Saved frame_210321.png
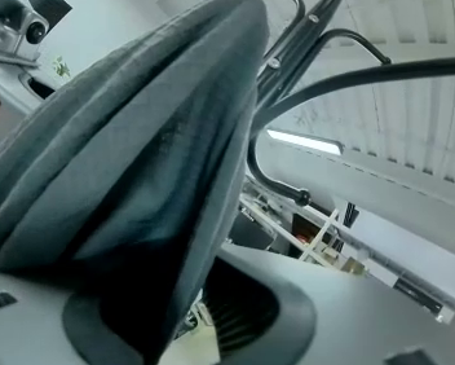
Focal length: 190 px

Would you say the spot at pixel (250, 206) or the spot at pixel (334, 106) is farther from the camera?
the spot at pixel (250, 206)
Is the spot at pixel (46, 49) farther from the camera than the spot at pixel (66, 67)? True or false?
true
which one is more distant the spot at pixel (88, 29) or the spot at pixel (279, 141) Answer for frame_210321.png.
the spot at pixel (279, 141)
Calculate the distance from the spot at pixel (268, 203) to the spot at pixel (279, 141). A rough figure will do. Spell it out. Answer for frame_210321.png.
four feet
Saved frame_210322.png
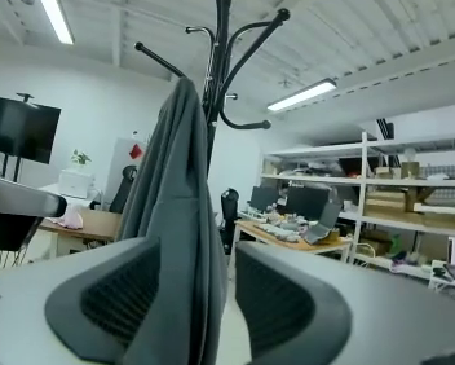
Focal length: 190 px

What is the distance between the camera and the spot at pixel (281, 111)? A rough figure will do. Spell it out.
thirteen feet
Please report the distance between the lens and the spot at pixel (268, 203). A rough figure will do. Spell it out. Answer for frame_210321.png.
thirteen feet
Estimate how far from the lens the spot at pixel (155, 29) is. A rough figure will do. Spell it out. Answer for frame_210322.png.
six feet
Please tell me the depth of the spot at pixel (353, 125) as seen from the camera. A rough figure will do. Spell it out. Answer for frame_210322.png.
eleven feet
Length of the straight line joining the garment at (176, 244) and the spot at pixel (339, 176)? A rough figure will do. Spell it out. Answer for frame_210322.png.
sixteen feet
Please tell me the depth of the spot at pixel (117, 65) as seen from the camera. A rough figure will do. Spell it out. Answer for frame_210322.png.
eight feet
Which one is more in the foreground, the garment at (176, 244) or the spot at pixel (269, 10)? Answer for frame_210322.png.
the garment at (176, 244)
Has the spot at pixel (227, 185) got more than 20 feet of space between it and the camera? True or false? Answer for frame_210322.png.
false
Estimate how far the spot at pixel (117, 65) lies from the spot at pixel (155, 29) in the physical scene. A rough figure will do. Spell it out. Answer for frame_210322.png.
three feet
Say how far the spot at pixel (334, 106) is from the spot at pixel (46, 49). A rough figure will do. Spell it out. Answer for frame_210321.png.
twelve feet
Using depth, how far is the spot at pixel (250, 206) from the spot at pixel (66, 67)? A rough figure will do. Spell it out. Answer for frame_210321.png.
nine feet
